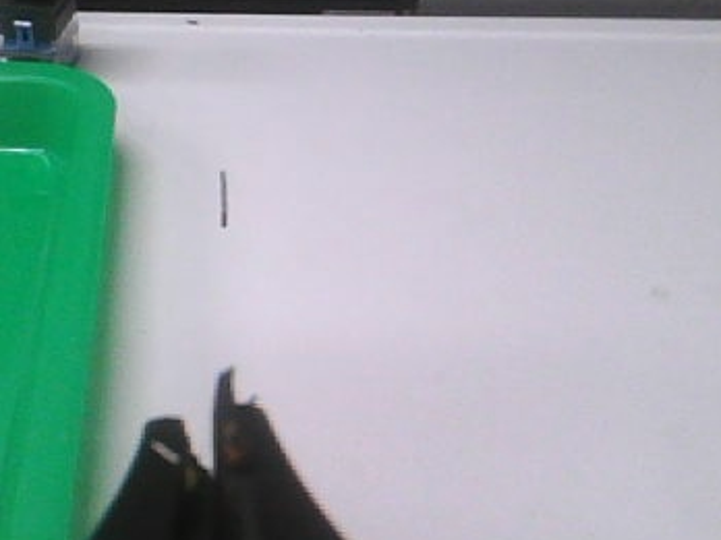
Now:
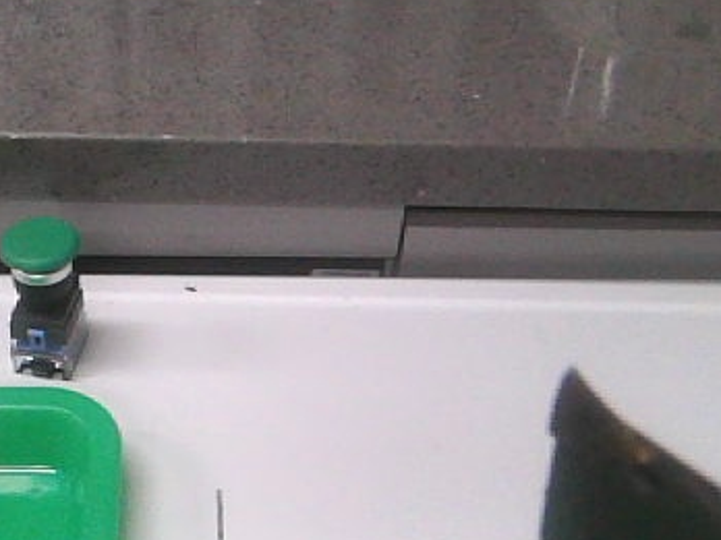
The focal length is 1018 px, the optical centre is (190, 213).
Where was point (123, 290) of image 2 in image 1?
[120, 23]
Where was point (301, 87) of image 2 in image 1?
out of view
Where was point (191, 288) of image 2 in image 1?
[193, 22]
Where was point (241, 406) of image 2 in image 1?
[247, 108]
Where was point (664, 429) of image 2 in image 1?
[711, 126]
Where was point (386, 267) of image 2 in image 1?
[403, 8]
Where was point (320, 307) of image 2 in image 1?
[332, 34]
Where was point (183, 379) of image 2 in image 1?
[183, 87]
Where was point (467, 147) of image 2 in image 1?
out of view
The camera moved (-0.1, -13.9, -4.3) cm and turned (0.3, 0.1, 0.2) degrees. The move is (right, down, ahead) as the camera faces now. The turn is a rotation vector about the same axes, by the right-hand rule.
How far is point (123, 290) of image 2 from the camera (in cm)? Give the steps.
In image 1: (120, 23)
Lens distortion: small
With the camera's turn undone = (120, 23) rotated by (-0.3, -0.1, -0.2) degrees = (118, 29)
Parallax in y = 29 - 290 = -261 px
Pixels from centre = 29 - 213 = -184 px
Depth = (focal length · move down - pixels from centre · move ahead) / parallax = (1018 · (-13.9) - (-184) · (-4.3)) / (-261) = (-14150.2 - 791.2) / (-261) = -14941.4 / (-261) = 57.2 cm
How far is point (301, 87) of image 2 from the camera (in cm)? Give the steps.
In image 1: out of view, so can't triangulate
Depth ≈ 56.4 cm
